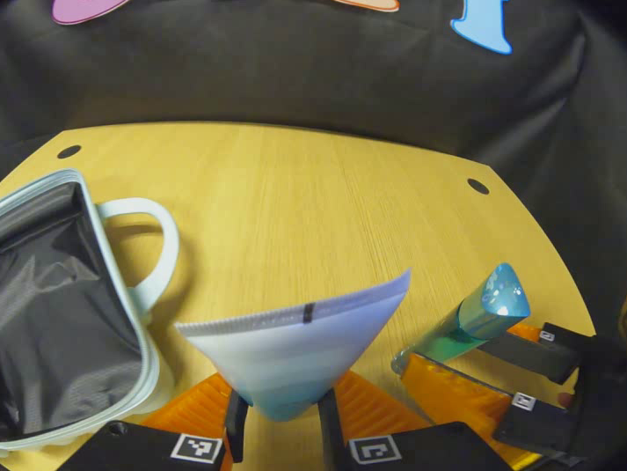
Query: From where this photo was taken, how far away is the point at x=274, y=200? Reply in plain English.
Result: Roughly 14.2 inches from the viewpoint.
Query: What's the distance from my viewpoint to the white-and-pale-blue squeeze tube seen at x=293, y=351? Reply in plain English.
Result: About 2.7 inches.
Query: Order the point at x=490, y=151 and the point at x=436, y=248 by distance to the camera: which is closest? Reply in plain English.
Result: That's the point at x=436, y=248.
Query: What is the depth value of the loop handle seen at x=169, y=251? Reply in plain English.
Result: I'd estimate 8.3 inches.
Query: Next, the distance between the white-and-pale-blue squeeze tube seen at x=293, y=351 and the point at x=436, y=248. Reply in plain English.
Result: Around 13.1 inches.
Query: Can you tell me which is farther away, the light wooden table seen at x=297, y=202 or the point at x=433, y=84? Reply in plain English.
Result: the point at x=433, y=84
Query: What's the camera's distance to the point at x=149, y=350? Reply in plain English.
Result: 5.3 inches or so.
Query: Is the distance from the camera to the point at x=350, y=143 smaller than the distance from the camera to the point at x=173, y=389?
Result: no
